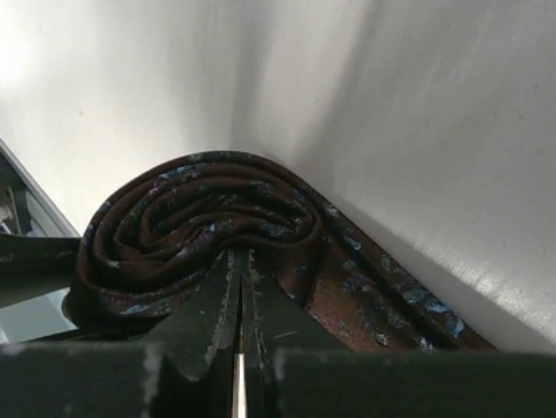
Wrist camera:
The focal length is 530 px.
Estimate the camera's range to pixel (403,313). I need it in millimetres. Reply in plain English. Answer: Measured from the camera, pixel (403,313) is 133 mm away.
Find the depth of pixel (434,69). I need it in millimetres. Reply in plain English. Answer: Pixel (434,69) appears at a camera distance of 112 mm.
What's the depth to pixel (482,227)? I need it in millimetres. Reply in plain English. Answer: From where the picture was taken, pixel (482,227) is about 118 mm away.
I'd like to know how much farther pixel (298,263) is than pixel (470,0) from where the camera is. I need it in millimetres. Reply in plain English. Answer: Behind pixel (470,0), at a greater camera distance, sits pixel (298,263), by 39 mm.
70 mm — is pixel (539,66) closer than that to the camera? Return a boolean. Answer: False
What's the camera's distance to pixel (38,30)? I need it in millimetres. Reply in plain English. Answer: In this image, the depth of pixel (38,30) is roughly 248 mm.
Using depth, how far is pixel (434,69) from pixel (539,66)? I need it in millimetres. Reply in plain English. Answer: The distance from pixel (434,69) to pixel (539,66) is 21 mm.
